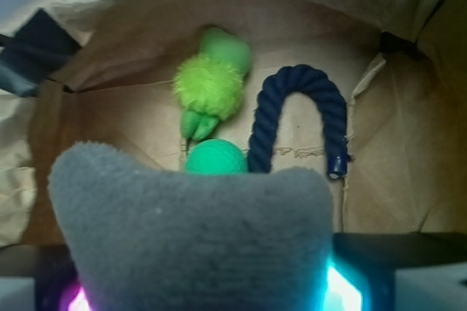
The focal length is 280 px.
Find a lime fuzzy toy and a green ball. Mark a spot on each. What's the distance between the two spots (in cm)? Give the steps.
Lime fuzzy toy: at (207, 86), depth ≈ 17.4 cm
Green ball: at (215, 159), depth ≈ 16.9 cm
Difference across the image ≈ 4.6 cm
Depth difference = 17.4 - 16.9 = 0.5 cm
Straight-line distance = √(difference across the image² + depth difference²) = √(4.6² + 0.5²) = 4.6 cm
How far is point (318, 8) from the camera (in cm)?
18.1
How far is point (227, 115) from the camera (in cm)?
18.6
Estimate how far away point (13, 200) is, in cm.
11.9
